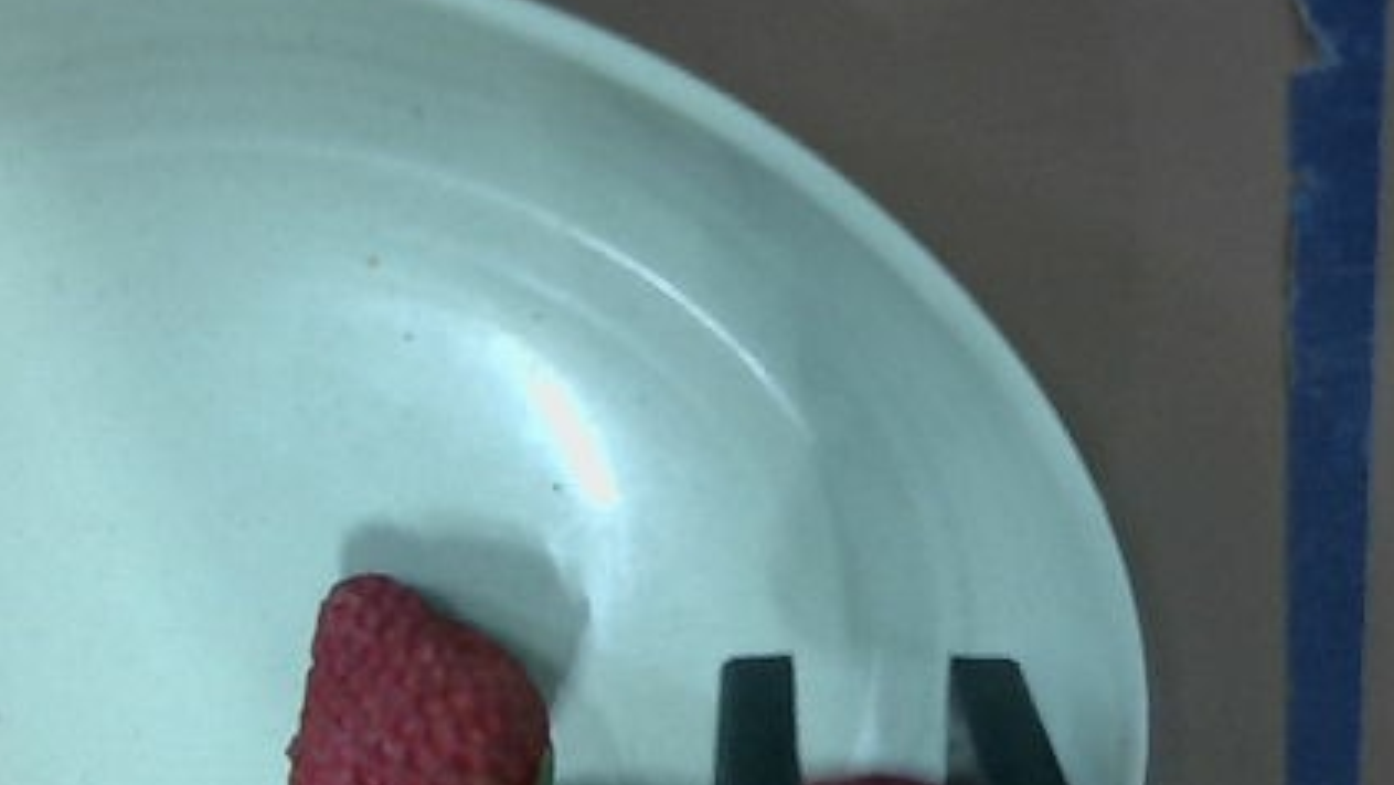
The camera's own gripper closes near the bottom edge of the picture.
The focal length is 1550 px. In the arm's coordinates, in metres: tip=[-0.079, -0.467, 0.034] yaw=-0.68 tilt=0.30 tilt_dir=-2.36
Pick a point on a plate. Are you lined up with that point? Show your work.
Plate: at (77, 316)
Going straight down, the gripper lands at: (876, 754)
Gap right in the picture ≈ -0.091 m
Gap up in the picture ≈ 0.033 m
Picture right, in the arm's axes = (cos(yaw), sin(yaw)) = (cos(-0.68), sin(-0.68)) = (0.778, -0.629)
Picture up, in the arm's axes = (-sin(yaw), cos(yaw)) = (0.629, 0.778)
Move = gap right × picture right + gap up × picture up = -0.091 × (0.778, -0.629) + 0.033 × (0.629, 0.778) = (-0.050, 0.083) m
Target = tip + move = (-0.079, -0.467) + (-0.050, 0.083) = (-0.129, -0.384) m
Distance to move = √((-0.050)² + 0.083²) = 0.097 m
Lined up (within 0.02 m)? 0.097 ≥ 0.02, so no
